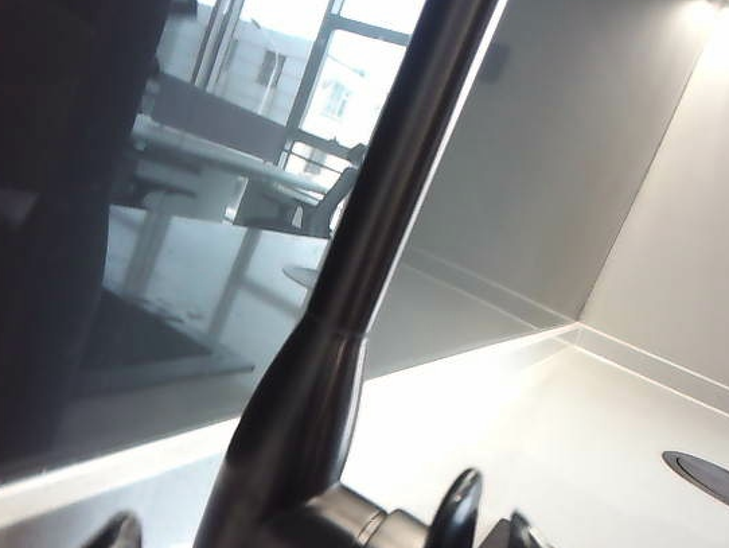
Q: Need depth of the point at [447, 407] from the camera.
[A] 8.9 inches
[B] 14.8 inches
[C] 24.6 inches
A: [C]
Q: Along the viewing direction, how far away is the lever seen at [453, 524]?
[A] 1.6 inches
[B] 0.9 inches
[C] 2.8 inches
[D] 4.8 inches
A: [D]
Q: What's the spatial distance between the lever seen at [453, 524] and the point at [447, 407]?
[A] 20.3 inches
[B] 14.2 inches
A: [A]
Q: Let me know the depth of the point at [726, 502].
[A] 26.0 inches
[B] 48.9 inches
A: [A]
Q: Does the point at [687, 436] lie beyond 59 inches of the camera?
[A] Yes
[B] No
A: [B]
